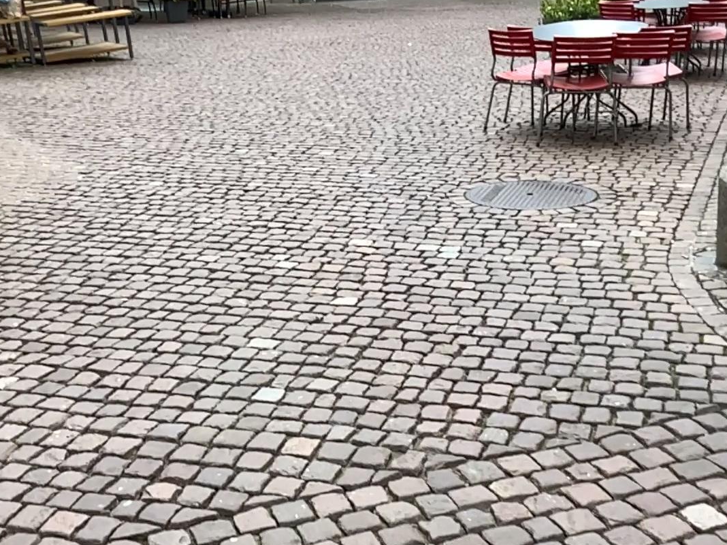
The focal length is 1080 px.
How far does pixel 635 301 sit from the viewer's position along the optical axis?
4.30 metres

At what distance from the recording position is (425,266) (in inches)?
191

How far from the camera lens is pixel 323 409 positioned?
3.39 m

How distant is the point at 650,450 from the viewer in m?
3.06

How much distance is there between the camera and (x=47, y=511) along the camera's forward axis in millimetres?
2850

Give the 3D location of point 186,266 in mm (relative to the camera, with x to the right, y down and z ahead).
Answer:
(-815, -28, 4947)

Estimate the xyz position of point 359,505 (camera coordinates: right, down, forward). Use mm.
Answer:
(-11, 610, 2811)

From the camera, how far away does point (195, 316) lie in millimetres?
4269

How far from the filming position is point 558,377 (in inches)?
141

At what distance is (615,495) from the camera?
2.81m

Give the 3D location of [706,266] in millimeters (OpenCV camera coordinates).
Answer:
(1484, -26, 4731)

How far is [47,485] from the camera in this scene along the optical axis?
2.98 metres
